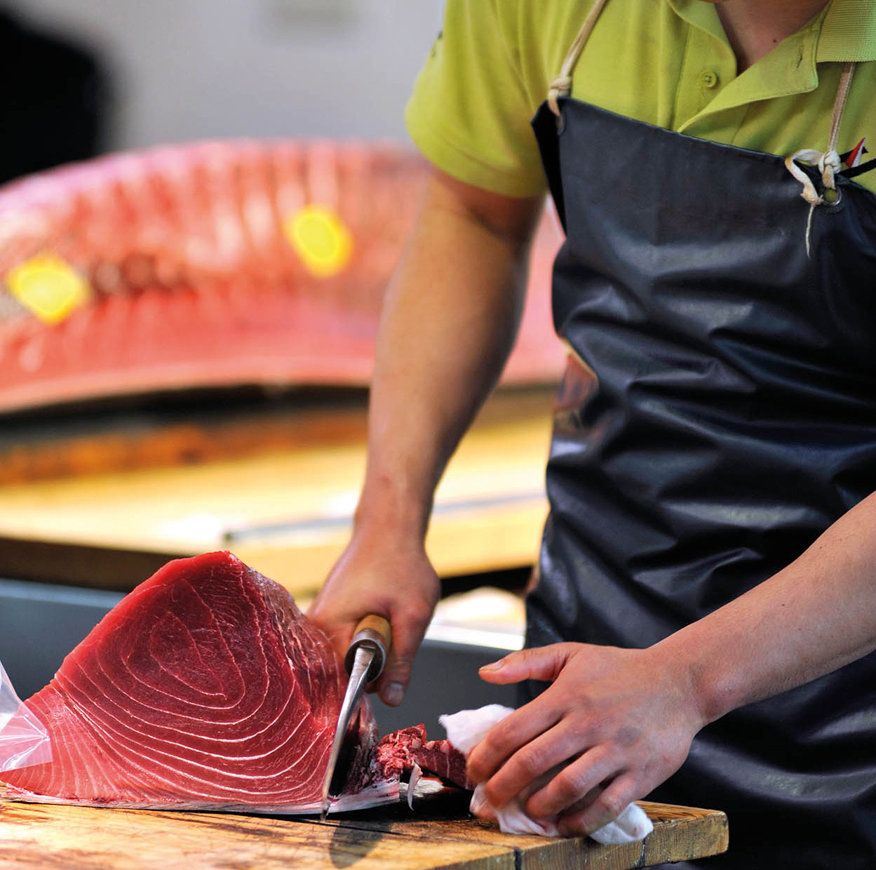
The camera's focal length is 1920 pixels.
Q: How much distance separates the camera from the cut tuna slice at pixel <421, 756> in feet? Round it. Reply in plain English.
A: It's about 5 feet away.
